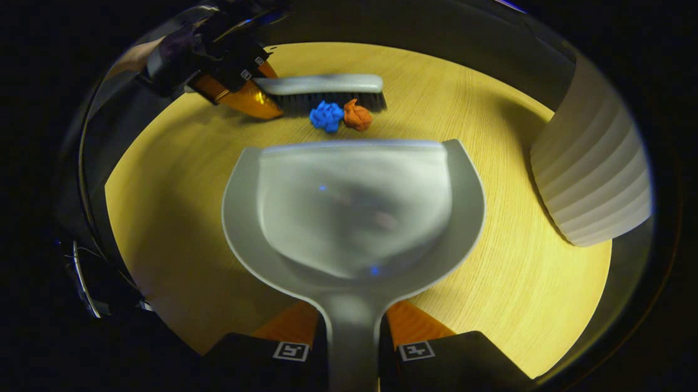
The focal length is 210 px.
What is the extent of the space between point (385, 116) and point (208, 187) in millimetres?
232

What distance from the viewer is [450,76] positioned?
28.0 cm

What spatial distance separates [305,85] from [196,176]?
186 millimetres

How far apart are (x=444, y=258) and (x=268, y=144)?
0.726 feet

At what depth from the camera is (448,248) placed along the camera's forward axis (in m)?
0.13

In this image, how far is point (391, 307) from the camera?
10.9cm

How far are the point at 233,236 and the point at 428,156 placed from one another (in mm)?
189

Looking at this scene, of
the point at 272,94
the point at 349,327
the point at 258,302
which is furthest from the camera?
the point at 272,94

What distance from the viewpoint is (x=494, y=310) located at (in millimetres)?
117

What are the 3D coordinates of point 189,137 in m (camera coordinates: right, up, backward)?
(-0.270, 0.119, -0.247)

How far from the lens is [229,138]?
0.748 feet

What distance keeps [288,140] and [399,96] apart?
16.6 cm

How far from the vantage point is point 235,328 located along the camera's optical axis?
0.413 ft

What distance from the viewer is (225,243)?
16.5 centimetres

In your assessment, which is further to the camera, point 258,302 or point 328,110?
point 328,110

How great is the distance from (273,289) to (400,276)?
10.7 centimetres

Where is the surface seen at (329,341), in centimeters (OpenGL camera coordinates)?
(-1.1, -8.4, -7.7)

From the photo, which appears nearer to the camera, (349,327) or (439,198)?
(349,327)

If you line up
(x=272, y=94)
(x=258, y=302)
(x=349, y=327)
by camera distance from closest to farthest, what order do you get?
(x=349, y=327), (x=258, y=302), (x=272, y=94)

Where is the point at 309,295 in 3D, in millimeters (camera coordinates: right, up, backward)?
(-26, -74, -115)

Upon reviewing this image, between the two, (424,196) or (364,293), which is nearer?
(364,293)

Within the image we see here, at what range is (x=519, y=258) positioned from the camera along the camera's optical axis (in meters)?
0.14

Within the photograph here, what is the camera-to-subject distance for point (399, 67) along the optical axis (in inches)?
11.44
